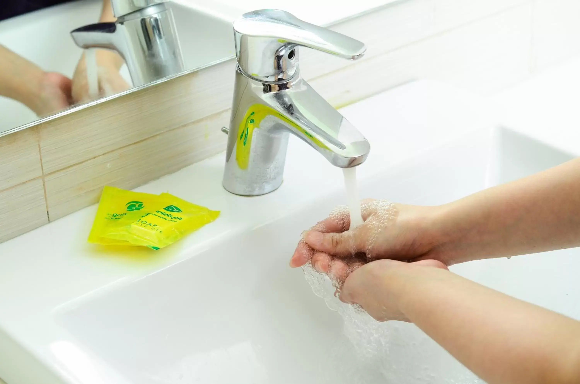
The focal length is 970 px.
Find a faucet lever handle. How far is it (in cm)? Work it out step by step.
Pixel: (282, 40)
Edge pixels: (235, 42), (364, 45)
Span in pixels = √((364 − 235)² + (45 − 42)²) = 129 px
Physical span ≈ 11.0 cm
Depth = focal length × physical span / span in pixels = 970 × 11.0 / 129 = 82.7 cm
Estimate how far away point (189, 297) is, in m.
0.882
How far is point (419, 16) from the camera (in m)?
1.117
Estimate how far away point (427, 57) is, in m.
1.156
